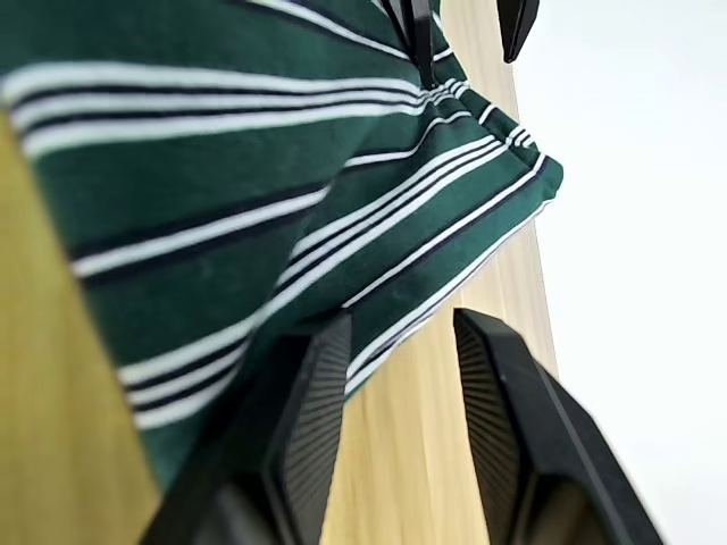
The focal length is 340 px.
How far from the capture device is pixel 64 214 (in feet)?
0.23

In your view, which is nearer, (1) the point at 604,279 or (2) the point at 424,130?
(2) the point at 424,130

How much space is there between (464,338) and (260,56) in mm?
97

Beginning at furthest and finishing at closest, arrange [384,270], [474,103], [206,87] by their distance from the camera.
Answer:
[474,103], [384,270], [206,87]

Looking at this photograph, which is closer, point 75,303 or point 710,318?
point 75,303

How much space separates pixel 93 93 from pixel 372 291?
87 mm

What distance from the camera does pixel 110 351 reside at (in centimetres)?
7.4

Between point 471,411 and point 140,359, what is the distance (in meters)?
0.07

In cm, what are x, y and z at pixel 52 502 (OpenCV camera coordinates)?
(-6.1, 4.0, 6.5)

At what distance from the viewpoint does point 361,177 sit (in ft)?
0.42

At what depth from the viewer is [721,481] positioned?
0.46 meters

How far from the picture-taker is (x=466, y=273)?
15.7 centimetres

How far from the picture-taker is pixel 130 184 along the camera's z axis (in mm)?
77

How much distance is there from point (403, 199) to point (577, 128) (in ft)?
1.82

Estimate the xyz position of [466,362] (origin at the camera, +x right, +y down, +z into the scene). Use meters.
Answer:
(0.024, 0.017, 0.083)

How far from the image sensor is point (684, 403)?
19.24 inches

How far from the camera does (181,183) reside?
83 millimetres

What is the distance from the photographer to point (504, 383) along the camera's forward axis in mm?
64

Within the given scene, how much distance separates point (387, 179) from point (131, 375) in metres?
0.11

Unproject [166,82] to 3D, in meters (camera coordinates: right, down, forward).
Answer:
(-0.048, -0.050, 0.082)

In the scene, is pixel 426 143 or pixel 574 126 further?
pixel 574 126

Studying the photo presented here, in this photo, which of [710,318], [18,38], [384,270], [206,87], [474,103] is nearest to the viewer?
[18,38]

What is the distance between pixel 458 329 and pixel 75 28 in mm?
107
